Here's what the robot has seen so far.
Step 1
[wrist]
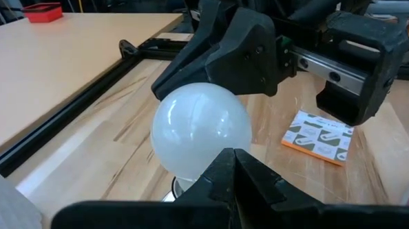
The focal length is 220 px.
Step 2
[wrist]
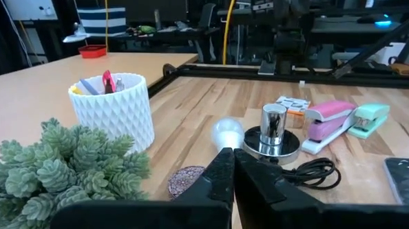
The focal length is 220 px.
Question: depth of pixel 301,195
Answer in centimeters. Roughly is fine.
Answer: approx. 6 cm

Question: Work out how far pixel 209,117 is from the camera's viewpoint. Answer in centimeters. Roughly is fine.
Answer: approx. 51 cm

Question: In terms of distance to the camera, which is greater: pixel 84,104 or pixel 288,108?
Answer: pixel 288,108

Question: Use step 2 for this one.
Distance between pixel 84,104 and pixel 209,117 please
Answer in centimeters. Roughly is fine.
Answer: approx. 26 cm

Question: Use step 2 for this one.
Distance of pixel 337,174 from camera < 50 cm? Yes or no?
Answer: yes

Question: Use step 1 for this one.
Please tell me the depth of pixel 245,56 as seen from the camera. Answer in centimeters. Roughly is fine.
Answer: approx. 14 cm

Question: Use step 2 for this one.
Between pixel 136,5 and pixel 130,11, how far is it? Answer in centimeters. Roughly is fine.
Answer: approx. 9 cm

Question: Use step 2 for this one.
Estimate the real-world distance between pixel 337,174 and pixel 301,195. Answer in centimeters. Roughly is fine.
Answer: approx. 32 cm

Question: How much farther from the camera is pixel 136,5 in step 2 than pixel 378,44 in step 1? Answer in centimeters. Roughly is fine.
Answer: 239 cm

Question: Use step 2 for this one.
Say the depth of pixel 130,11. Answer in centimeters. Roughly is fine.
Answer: approx. 247 cm

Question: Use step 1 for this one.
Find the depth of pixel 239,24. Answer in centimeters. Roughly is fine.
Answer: approx. 13 cm

